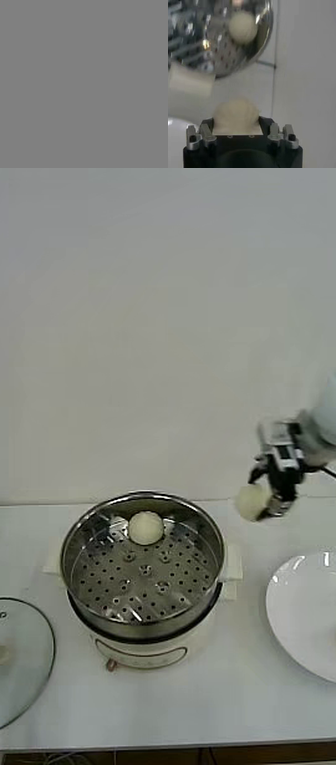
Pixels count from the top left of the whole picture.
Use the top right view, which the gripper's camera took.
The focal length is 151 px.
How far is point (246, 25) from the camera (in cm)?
36.0
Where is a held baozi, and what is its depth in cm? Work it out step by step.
Position in the image: (236, 115)
Edges: (213, 117), (258, 116)
Apparent size = √((258 − 213)² + (117 − 116)²) = 45 px
Actual size ≈ 6.8 cm
Depth = focal length × actual size / apparent size = 151 × 6.8 / 45 = 22.8 cm
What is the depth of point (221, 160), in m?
0.131
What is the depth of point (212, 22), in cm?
36.8
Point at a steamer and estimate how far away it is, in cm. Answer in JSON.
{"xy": [197, 34], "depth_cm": 35.2}
